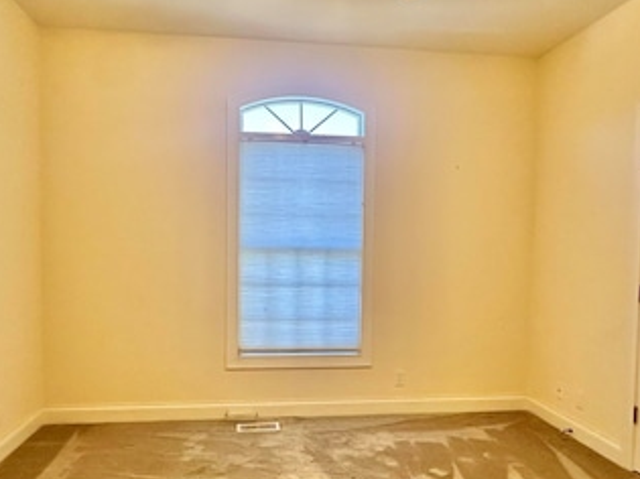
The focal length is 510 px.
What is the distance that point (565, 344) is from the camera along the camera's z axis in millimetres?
3560

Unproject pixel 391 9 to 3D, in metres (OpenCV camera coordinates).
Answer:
(0.43, -1.39, 3.21)

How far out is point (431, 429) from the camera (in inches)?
137

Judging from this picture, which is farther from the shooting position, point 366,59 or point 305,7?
point 366,59

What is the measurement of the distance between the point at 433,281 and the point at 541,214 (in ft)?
3.17

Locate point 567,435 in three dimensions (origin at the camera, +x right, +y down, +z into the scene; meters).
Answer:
(1.68, 1.34, 3.40)

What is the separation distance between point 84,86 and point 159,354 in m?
1.94

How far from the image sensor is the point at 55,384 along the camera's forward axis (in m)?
3.51

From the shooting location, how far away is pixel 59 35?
355 centimetres

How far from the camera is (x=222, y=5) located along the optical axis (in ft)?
10.4

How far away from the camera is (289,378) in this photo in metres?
3.73

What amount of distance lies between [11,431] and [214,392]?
4.21ft

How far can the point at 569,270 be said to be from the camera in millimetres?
3564

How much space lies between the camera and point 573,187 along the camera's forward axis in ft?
11.7

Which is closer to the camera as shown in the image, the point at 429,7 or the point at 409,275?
the point at 429,7

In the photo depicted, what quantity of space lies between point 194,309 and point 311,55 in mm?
2031

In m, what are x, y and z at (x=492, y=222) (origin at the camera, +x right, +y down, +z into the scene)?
(1.34, -0.12, 3.98)

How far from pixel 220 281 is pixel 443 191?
1.81 meters

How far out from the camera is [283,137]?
3.77 meters

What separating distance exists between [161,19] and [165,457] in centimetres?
276
